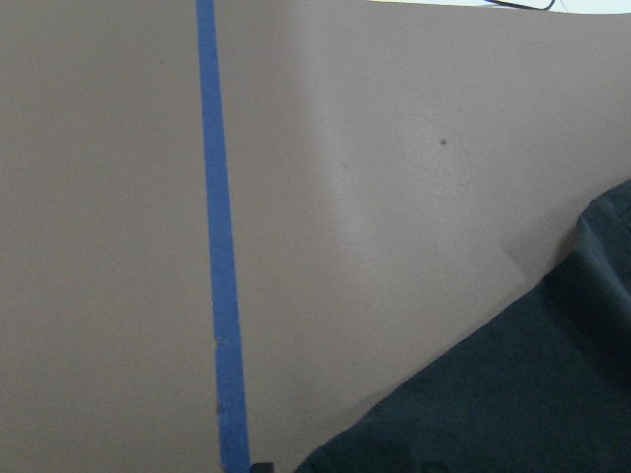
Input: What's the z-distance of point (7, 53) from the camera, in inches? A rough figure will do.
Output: 9
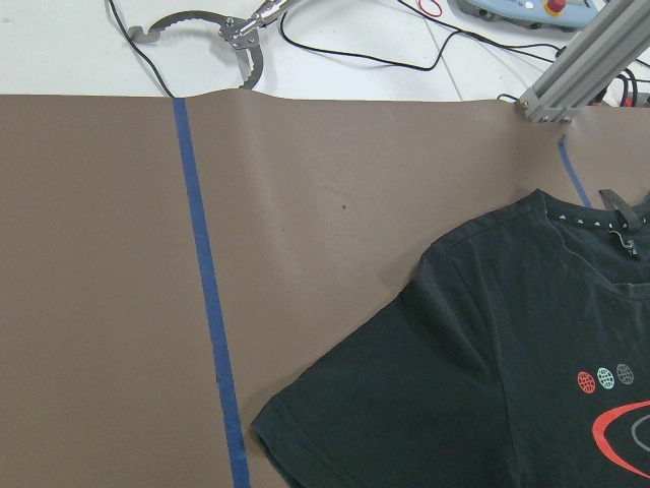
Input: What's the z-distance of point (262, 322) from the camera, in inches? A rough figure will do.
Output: 13
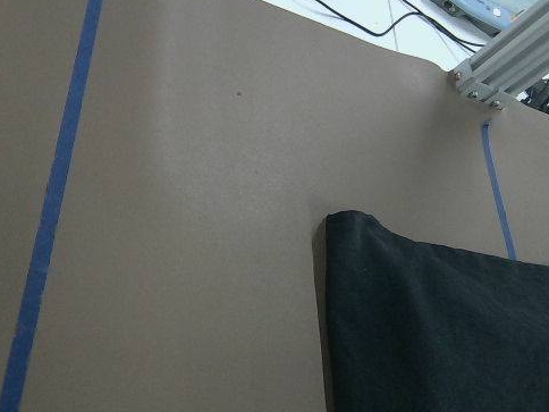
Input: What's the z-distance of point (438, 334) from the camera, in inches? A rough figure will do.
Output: 16
